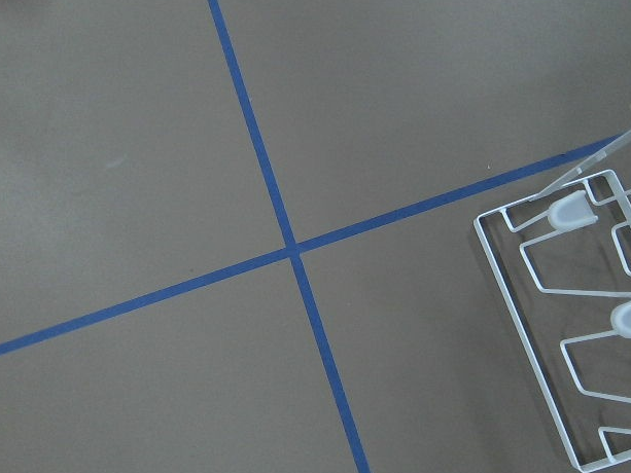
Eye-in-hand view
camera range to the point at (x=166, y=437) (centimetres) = 43.2
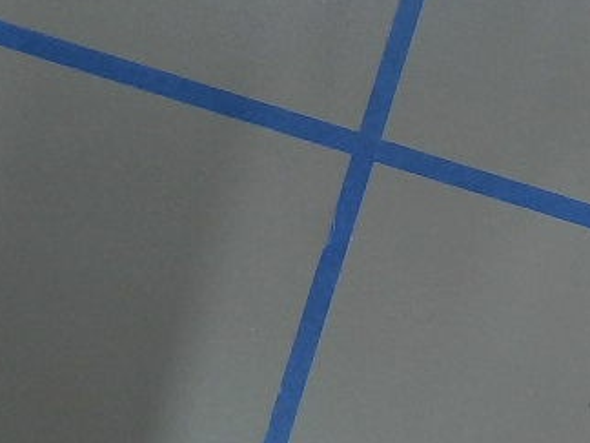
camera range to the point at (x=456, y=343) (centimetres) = 36.0
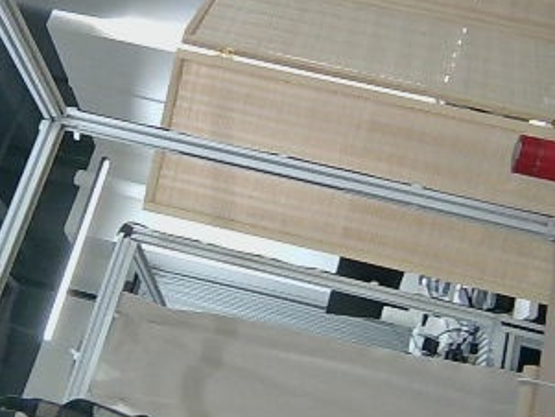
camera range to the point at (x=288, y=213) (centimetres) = 198.4
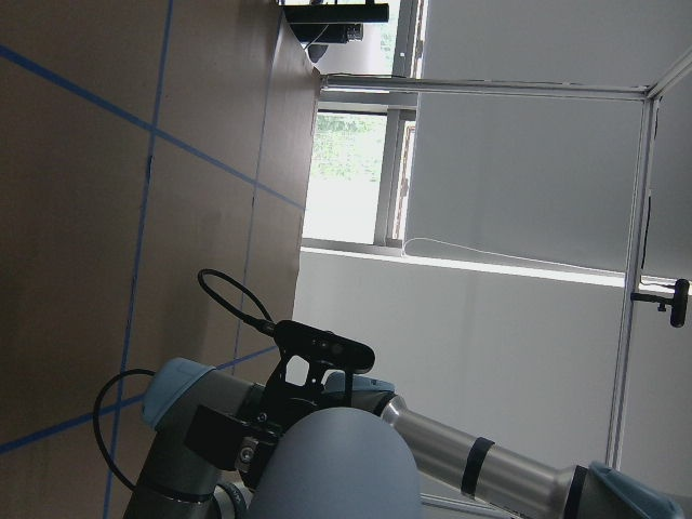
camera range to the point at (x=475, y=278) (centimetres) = 242.0
